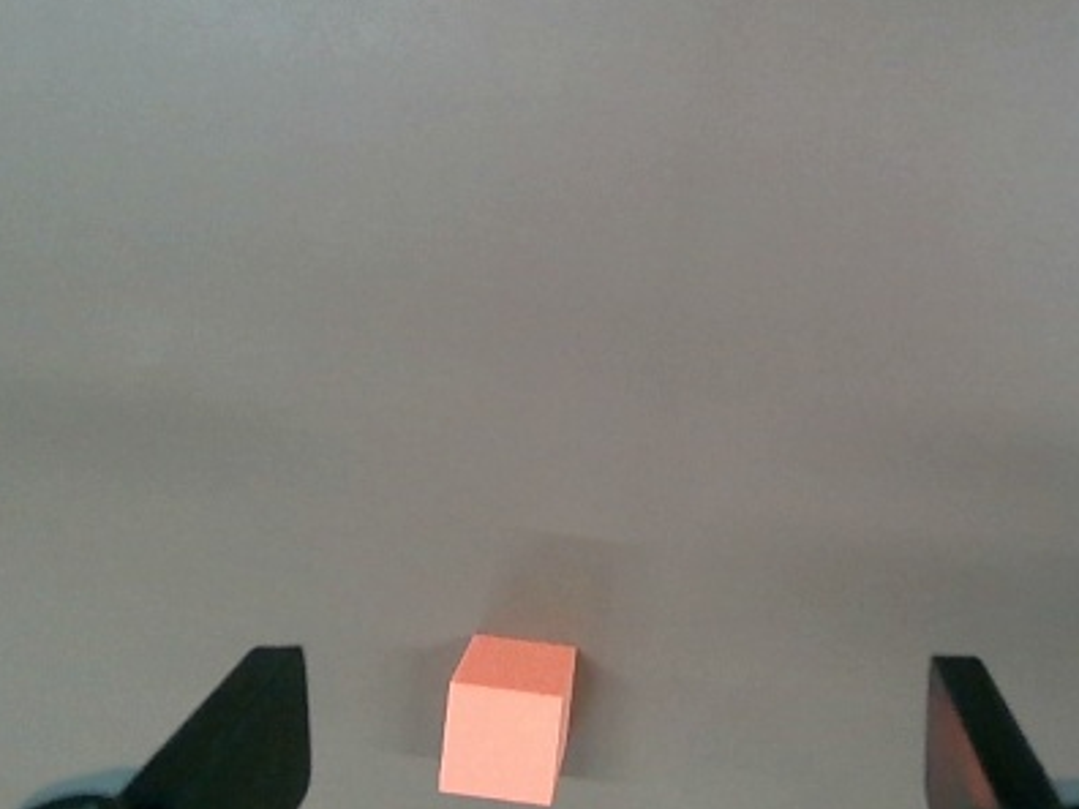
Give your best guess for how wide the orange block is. 63 mm wide.
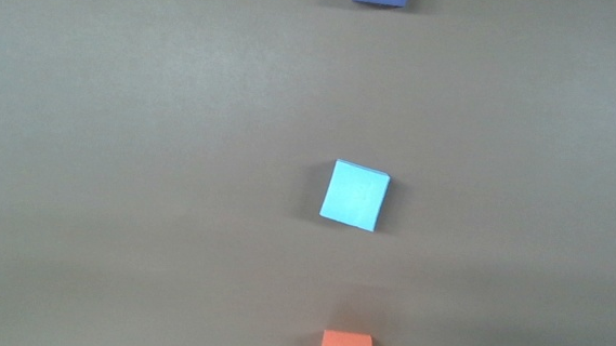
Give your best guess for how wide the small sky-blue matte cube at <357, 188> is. 60 mm wide.
